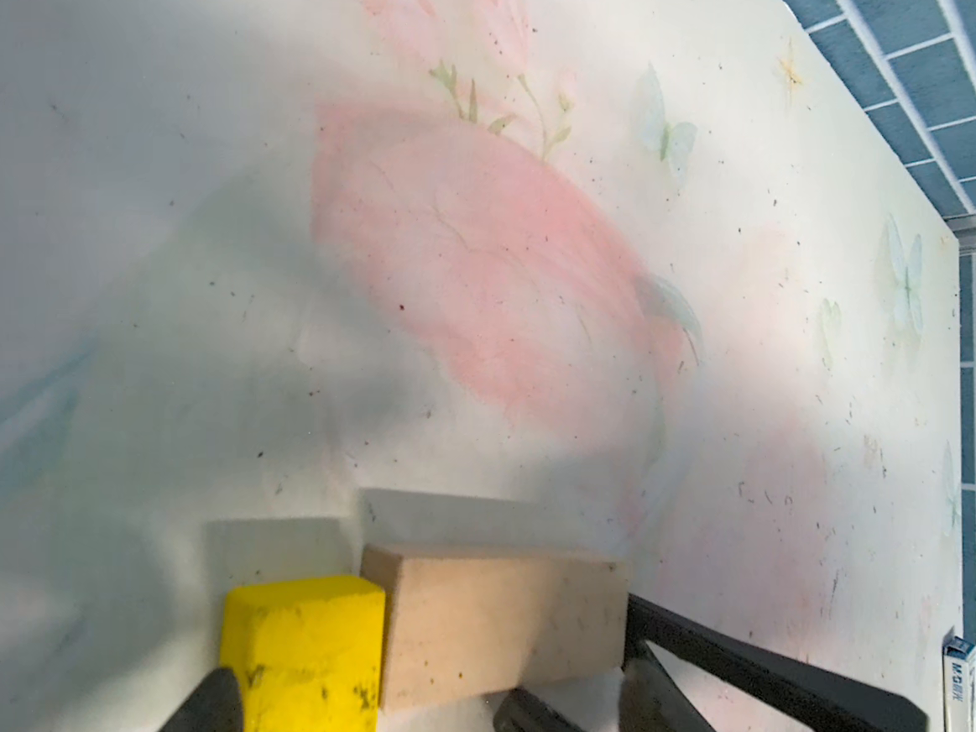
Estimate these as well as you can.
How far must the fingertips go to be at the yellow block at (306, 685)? About 3 cm from the yellow block at (306, 685).
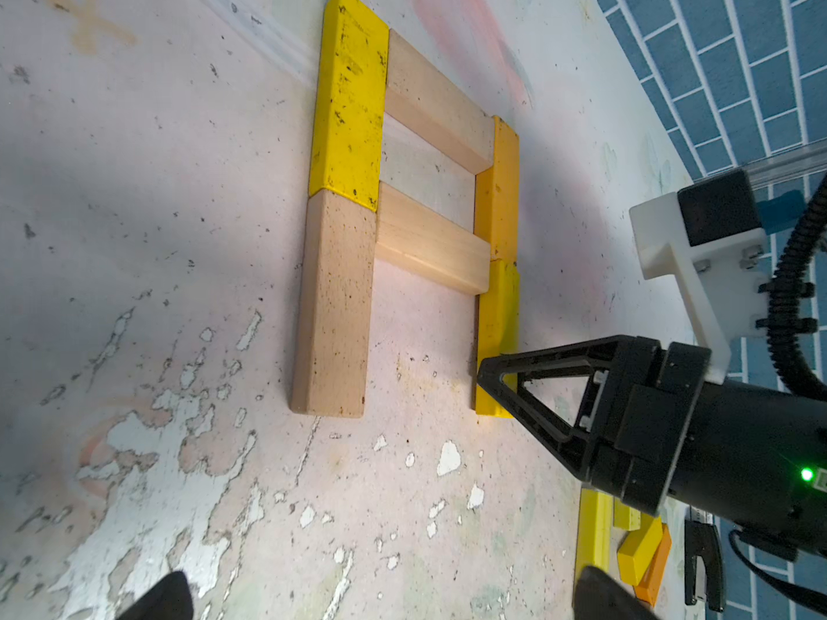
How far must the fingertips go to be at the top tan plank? About 21 cm from the top tan plank.
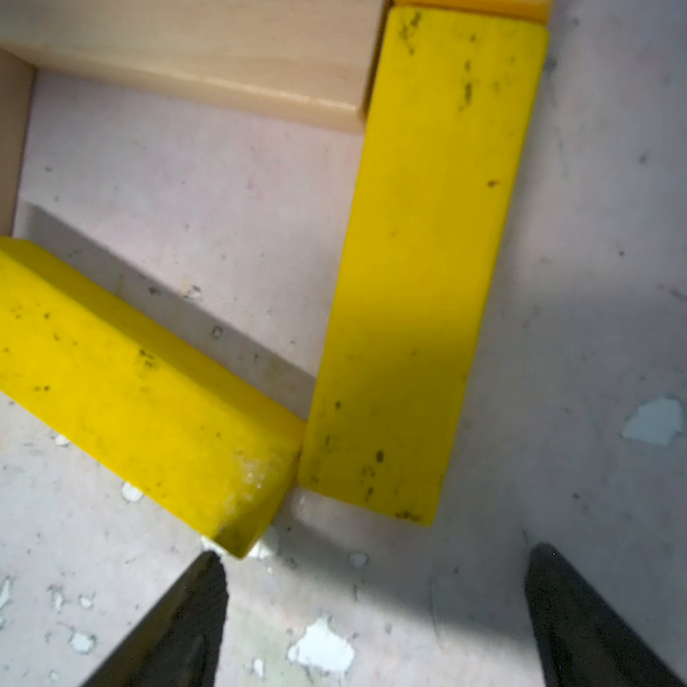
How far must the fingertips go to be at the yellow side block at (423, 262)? About 6 cm from the yellow side block at (423, 262).
